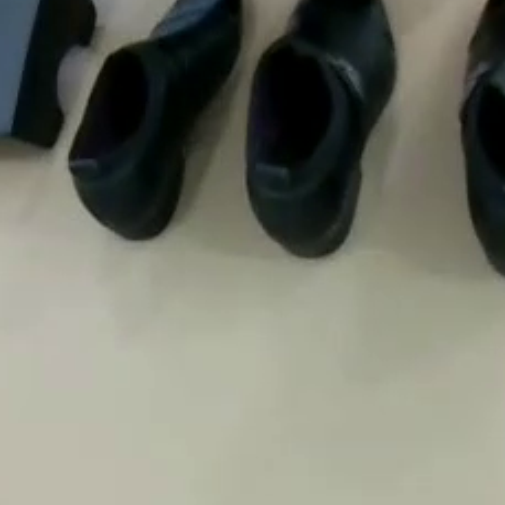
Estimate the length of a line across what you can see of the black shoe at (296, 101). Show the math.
Real span ≈ 9.0 cm
Edges: (252, 88), (373, 124)
Span in the image = √((373 − 252)² + (124 − 88)²) = 126 px
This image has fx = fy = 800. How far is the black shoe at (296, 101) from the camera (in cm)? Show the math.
Depth = focal length × real span ÷ span in the image = 800 × 9.0 ÷ 126 = 57.1 cm
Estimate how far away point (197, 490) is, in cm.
56.2
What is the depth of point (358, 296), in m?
0.566
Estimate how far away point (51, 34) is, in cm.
66.9
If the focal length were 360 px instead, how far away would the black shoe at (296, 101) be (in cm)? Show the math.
Depth = focal length × real span ÷ span in the image = 360 × 9.0 ÷ 126 = 25.7 cm
